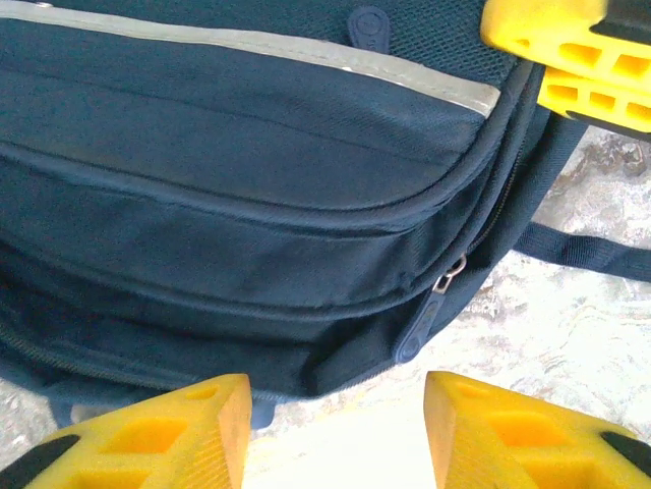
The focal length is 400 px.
the point at (338, 458) depth value (inches) ... 9.4
depth of the point at (531, 283) (inches) ... 10.5
measured depth of the point at (457, 348) (inches) ... 10.1
3D distance between the point at (338, 458) and the point at (457, 348) (inches) ... 3.9
Distance (the point at (531, 283), the point at (506, 97)) (inches) ... 7.4
the point at (506, 97) z distance from camera (inches) ... 4.6
